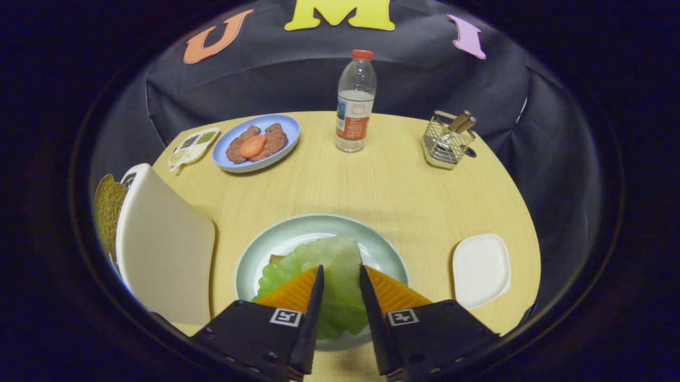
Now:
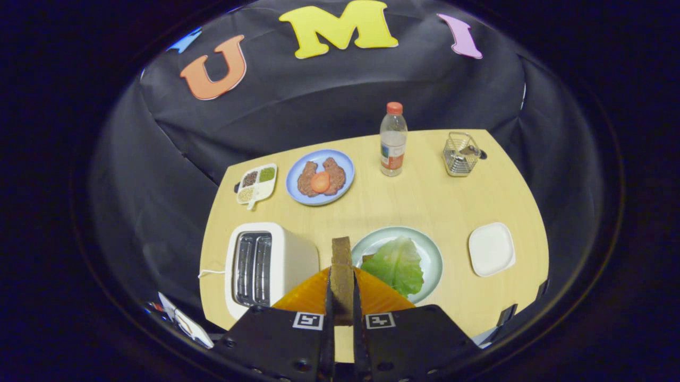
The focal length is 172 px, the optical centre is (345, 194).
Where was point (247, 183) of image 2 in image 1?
[185, 145]
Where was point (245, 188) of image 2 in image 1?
[180, 150]
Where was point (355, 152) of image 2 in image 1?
[310, 122]
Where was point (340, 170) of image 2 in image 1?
[282, 136]
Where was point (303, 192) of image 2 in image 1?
[229, 156]
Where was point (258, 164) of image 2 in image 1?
[204, 128]
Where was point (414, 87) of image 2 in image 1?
[401, 72]
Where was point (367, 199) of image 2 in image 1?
[304, 174]
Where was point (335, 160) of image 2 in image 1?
[281, 126]
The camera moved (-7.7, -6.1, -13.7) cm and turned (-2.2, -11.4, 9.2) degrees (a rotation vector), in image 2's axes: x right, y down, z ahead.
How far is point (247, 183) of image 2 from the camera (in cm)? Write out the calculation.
In image 1: (185, 145)
Lens distortion: too large to triangulate
Depth by eye ≈ 53.3 cm
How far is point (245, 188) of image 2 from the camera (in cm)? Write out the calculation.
In image 1: (180, 150)
Lens distortion: too large to triangulate
Depth by eye ≈ 51.9 cm
